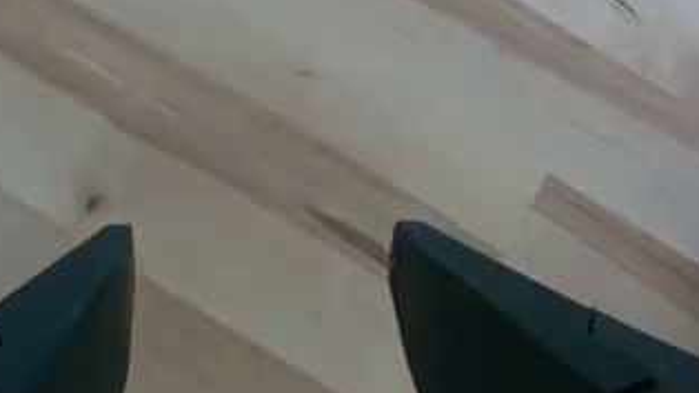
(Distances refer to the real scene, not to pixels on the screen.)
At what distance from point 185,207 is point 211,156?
0.055 ft

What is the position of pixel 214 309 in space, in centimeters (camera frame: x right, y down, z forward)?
(-3.8, 3.2, 20.2)

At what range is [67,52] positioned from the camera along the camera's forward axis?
197 millimetres

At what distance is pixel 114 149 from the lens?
0.198 m

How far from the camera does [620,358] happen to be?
0.238 feet

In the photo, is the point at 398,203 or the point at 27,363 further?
the point at 398,203

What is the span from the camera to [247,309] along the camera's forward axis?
205mm

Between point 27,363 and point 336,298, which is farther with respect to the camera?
point 336,298

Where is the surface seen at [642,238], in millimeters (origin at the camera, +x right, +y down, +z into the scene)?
(87, 12, 242)

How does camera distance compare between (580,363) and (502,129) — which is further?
(502,129)

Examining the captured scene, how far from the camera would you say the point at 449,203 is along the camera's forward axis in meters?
0.225

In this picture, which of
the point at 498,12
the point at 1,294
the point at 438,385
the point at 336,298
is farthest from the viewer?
the point at 498,12

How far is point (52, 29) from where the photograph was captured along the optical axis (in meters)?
0.196

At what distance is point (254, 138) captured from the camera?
0.689 feet

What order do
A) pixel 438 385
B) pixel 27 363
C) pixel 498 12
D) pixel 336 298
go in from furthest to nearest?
1. pixel 498 12
2. pixel 336 298
3. pixel 438 385
4. pixel 27 363

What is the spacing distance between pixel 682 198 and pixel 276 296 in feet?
0.434

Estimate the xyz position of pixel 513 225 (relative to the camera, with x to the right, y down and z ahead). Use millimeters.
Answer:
(48, 8, 230)

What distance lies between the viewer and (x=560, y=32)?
0.794 ft

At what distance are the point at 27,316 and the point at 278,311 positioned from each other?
0.140m

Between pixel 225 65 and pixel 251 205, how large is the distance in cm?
4.2

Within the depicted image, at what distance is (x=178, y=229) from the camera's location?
0.201 metres

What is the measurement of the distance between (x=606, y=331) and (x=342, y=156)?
14.4cm

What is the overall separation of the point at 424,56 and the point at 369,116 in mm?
27
